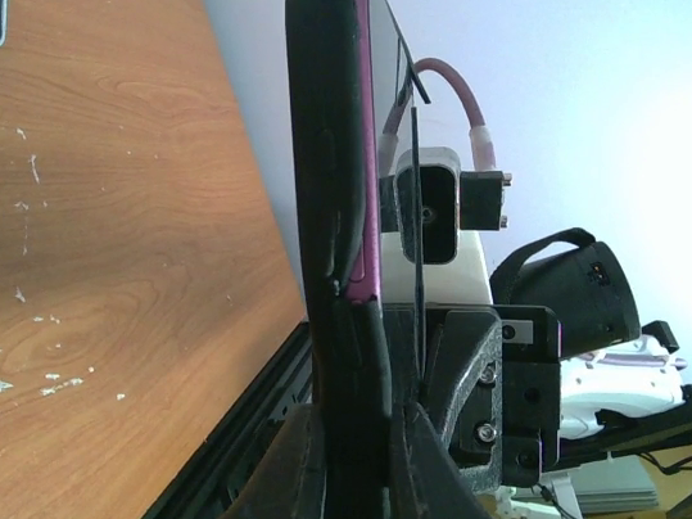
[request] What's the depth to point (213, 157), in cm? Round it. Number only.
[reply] 60
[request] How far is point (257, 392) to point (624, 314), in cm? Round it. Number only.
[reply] 38
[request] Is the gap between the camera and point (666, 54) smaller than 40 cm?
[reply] Nope
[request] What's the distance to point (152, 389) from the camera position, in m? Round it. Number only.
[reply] 0.38
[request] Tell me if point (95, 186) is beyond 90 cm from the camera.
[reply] Nope
